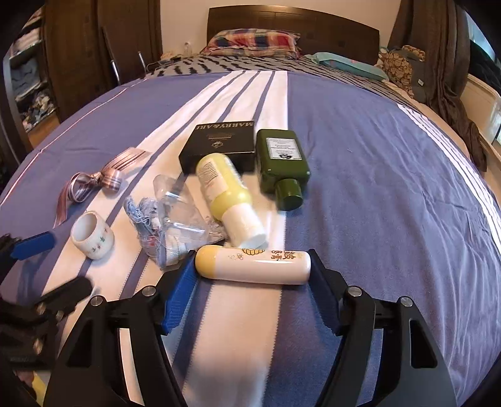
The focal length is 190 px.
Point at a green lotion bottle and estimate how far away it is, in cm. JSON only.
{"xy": [282, 166], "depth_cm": 14.8}
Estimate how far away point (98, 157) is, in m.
0.21
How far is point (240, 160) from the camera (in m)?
0.17
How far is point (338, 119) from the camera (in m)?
0.28
